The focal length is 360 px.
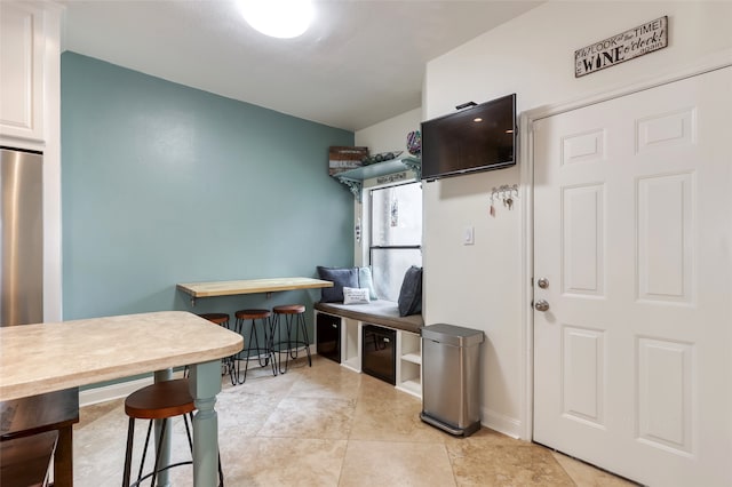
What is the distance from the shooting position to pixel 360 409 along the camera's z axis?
2795mm

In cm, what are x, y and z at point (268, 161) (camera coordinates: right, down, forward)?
(-107, -89, 397)

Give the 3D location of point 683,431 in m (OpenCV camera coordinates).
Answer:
(1.52, 0.90, 1.74)

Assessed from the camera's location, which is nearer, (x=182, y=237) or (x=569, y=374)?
(x=569, y=374)

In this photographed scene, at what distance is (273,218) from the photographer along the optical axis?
13.1 feet

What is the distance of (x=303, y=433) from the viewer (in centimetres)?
243

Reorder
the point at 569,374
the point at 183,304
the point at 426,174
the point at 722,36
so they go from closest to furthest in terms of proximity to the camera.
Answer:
the point at 722,36 < the point at 569,374 < the point at 426,174 < the point at 183,304

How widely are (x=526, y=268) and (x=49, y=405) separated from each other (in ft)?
7.95

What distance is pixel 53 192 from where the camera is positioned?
222 centimetres

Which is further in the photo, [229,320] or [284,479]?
[229,320]

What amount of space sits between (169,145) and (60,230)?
136 centimetres

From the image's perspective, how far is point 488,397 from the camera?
2.51m

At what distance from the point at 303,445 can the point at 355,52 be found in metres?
2.79

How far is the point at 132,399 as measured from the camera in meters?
1.48

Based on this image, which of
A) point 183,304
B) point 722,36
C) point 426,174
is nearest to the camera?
point 722,36

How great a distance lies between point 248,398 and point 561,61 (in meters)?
3.29

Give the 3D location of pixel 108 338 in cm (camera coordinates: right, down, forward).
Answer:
(-90, 34, 128)

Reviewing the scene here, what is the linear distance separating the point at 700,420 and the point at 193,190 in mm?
3892

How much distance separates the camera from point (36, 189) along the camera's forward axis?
2145mm

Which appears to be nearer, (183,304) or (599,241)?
(599,241)

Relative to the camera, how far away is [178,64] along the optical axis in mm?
3010

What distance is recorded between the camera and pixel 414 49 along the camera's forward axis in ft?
9.04

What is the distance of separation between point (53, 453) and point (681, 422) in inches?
100
